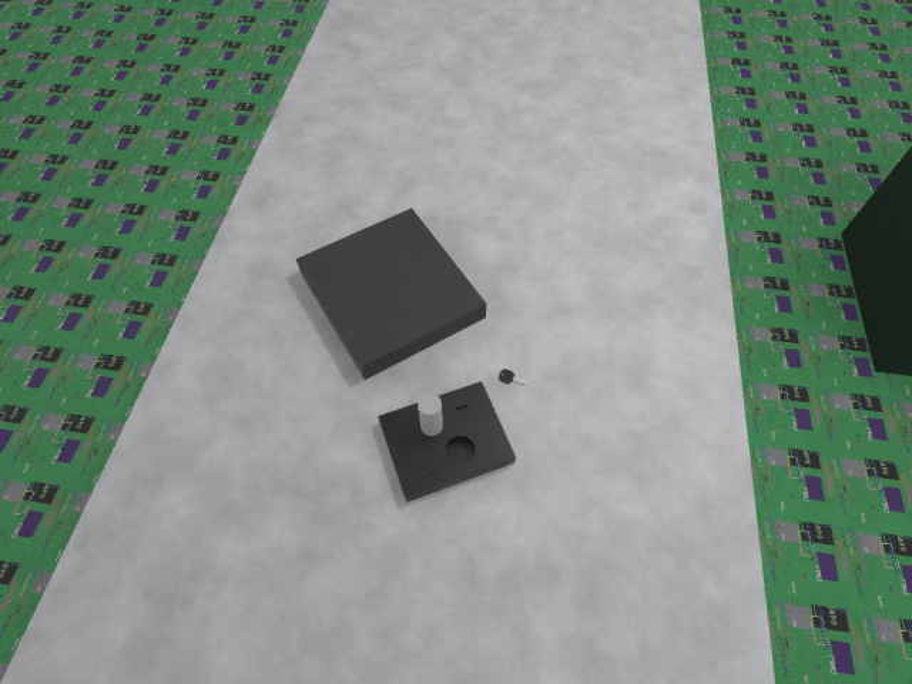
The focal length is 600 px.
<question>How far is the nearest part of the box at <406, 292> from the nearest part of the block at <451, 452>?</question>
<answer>7 cm</answer>
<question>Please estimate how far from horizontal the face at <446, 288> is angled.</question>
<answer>0°</answer>
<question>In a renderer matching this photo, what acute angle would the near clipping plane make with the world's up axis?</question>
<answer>58°</answer>
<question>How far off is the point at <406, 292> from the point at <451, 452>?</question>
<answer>25 cm</answer>
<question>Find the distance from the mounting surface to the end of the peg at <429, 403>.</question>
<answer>7 cm</answer>
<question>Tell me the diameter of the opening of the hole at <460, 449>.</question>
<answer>4 cm</answer>
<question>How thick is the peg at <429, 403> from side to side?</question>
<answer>3 cm</answer>
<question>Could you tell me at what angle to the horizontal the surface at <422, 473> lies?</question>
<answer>1°</answer>
